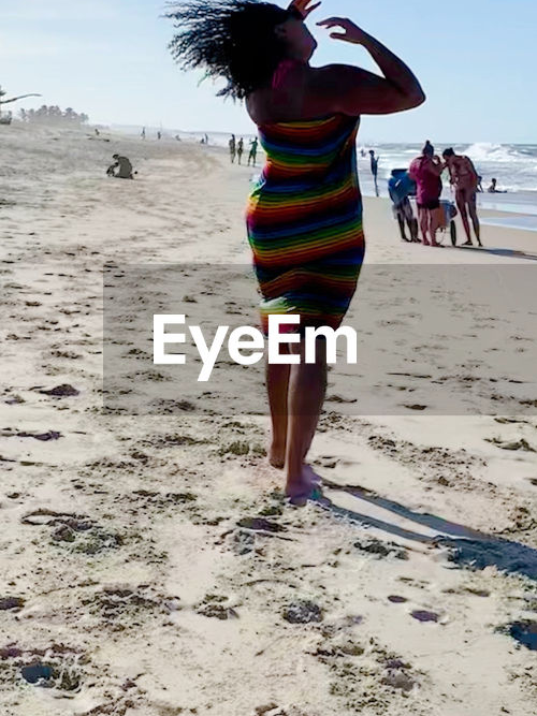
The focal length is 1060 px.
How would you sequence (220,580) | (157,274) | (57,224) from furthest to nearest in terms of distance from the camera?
(57,224), (157,274), (220,580)

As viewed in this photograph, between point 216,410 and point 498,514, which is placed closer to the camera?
point 498,514

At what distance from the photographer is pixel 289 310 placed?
3.78m

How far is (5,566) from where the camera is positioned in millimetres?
3105

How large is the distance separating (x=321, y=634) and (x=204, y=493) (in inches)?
45.6

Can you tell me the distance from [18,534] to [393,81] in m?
1.90

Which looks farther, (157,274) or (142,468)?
(157,274)

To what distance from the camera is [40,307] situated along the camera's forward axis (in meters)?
7.12

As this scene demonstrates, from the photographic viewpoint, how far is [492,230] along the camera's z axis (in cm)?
1860

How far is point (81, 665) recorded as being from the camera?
259 cm

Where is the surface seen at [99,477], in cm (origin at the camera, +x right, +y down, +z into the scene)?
(-63, 44, 396)

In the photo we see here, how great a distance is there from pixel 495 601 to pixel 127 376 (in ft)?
9.43

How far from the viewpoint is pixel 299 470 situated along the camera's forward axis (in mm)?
3853

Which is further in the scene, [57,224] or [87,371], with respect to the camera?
[57,224]

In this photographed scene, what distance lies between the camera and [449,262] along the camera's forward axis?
12473 millimetres

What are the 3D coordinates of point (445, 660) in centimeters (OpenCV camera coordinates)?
(45, 78, 275)

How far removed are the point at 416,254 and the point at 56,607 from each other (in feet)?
35.2

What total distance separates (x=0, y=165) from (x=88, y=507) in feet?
71.0

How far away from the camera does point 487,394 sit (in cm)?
570

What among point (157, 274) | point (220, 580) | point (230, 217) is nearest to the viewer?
point (220, 580)

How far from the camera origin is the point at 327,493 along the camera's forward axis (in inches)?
157

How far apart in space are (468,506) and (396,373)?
2.21 metres

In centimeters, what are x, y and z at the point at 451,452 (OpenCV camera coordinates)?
(79, 41, 460)
